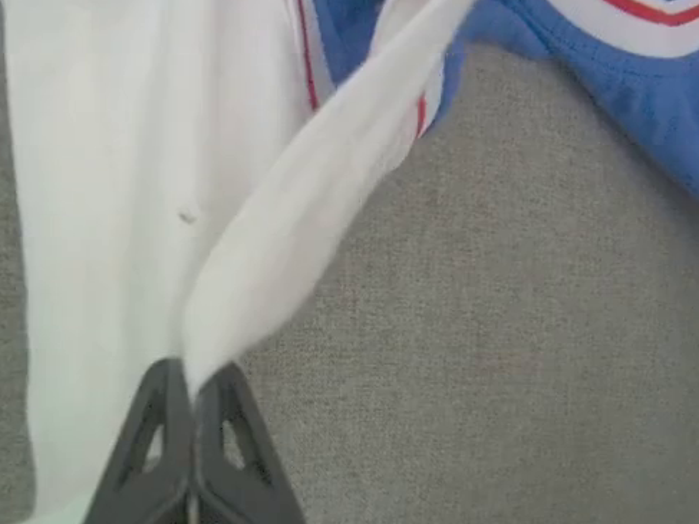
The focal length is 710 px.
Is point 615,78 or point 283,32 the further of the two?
point 615,78

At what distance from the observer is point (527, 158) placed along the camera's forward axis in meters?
0.252

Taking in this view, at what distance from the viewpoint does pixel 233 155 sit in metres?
0.126

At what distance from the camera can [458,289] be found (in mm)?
227

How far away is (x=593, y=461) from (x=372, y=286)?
0.132 metres

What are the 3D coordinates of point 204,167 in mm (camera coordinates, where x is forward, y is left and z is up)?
(120, 25, 16)

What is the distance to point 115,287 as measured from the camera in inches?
4.61

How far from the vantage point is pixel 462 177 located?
0.230 meters

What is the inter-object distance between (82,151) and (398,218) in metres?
0.108

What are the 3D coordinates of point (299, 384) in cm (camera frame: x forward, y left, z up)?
(18.5, 1.4, -3.2)

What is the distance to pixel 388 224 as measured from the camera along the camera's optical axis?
208 mm

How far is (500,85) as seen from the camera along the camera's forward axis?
244mm

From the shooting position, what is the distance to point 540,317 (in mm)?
254

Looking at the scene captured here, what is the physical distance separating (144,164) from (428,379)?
0.409 ft

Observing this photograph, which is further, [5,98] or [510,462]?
[510,462]

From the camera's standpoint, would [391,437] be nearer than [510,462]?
Yes

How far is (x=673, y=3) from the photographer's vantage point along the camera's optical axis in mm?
264

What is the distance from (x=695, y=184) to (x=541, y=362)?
9.8 cm

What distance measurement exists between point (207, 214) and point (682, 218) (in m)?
0.261

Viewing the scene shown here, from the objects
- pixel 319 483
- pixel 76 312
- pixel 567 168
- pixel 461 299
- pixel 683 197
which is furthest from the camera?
pixel 683 197

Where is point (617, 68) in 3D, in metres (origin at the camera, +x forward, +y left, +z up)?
(0.261, -0.089, 0.066)

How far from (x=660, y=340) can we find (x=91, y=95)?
0.258 m

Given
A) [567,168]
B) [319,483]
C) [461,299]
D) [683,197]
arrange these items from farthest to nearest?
[683,197] → [567,168] → [461,299] → [319,483]
